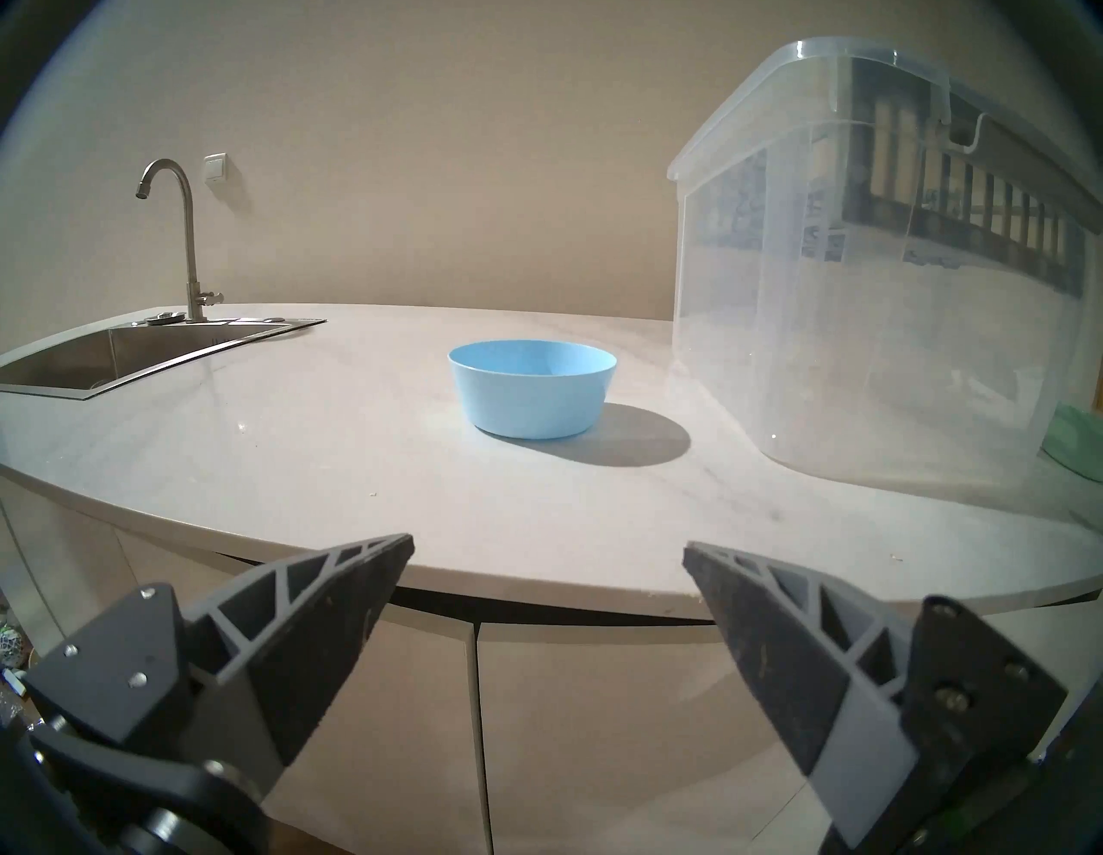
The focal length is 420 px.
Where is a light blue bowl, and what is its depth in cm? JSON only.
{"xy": [522, 387], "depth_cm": 24.6}
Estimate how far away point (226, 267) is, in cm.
111.9
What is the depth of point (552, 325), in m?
0.77
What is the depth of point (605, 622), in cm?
15.3
